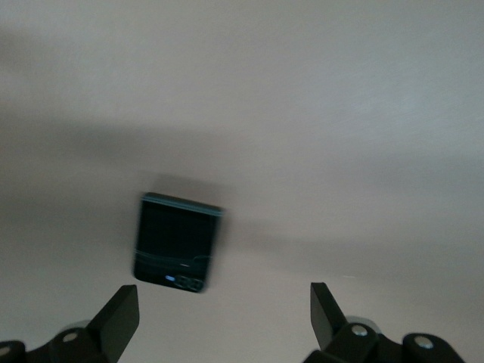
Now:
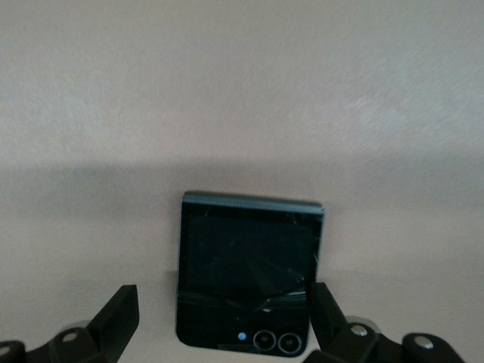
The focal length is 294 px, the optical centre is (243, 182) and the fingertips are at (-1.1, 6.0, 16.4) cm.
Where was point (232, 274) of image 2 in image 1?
[167, 242]
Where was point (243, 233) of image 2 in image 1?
[176, 221]
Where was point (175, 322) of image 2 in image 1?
[133, 267]
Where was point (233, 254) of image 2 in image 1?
[169, 232]
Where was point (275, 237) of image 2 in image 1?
[193, 225]
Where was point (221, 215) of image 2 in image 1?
[165, 210]
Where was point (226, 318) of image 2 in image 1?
[161, 267]
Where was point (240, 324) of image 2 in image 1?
[168, 270]
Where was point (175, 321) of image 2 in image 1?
[133, 266]
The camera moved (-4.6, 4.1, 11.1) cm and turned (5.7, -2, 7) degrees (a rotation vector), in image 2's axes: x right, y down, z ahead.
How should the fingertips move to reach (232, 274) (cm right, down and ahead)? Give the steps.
In image 1: (167, 242)
Lens distortion: small
Corrected for the turn = (167, 242) rotated by (-5.7, 2, -7) degrees = (186, 281)
Parallax in x = 186 − 232 = -46 px
Pixels from centre = 186 − 243 = -57 px
Depth = (focal length × move right − pixels from centre × move ahead) ÷ parallax = (294 × (-4.6) − (-57) × 11.1) ÷ (-46) = (-1352.4 − (-632.7)) ÷ (-46) = -719.7 ÷ (-46) = 15.6 cm
Right of the camera = (x − centre x) × depth ÷ focal length = (232 − 243) × 15.6 ÷ 294 = -0.6 cm
Down from the camera = (y − centre y) × depth ÷ focal length = (274 − 182) × 15.6 ÷ 294 = 4.9 cm
From the fingertips = (right, down, depth) − fingertips = (-0.6, 4.9, 15.6) − (-1.1, 6.0, 16.4) = (0.5, -1.1, -0.8) cm
Would closing now pinch that exact spot? maybe
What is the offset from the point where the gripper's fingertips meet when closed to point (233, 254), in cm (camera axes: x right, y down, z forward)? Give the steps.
In image 1: (169, 232)
Lens distortion: small
Corrected for the turn = (169, 232) rotated by (-5.7, 2, -7) degrees = (187, 270)
Parallax in x = 187 − 233 = -46 px
Pixels from centre = 187 − 243 = -56 px
Depth = (focal length × move right − pixels from centre × move ahead) ÷ parallax = (294 × (-4.6) − (-56) × 11.1) ÷ (-46) = (-1352.4 − (-621.6)) ÷ (-46) = -730.8 ÷ (-46) = 15.9 cm
Right of the camera = (x − centre x) × depth ÷ focal length = (233 − 243) × 15.9 ÷ 294 = -0.5 cm
Down from the camera = (y − centre y) × depth ÷ focal length = (254 − 182) × 15.9 ÷ 294 = 3.9 cm
From the fingertips = (right, down, depth) − fingertips = (-0.5, 3.9, 15.9) − (-1.1, 6.0, 16.4) = (0.6, -2.1, -0.5) cm
Would closing now pinch that exact spot? no
